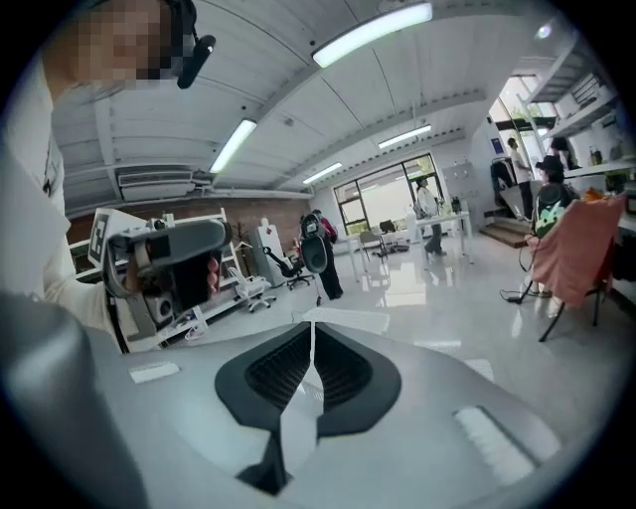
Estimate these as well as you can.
| distance camera to pixel (384, 169) (metres) | 4.38 |
| distance camera to pixel (452, 246) (metres) | 2.59 |
| distance camera to pixel (404, 191) (metres) | 4.25 |
| distance camera to pixel (267, 187) (metres) | 4.38 |
| distance camera to pixel (356, 298) (metres) | 2.01 |
| distance camera to pixel (354, 163) (metres) | 4.36 |
| distance pixel (267, 187) to pixel (356, 298) (metres) | 4.11 |
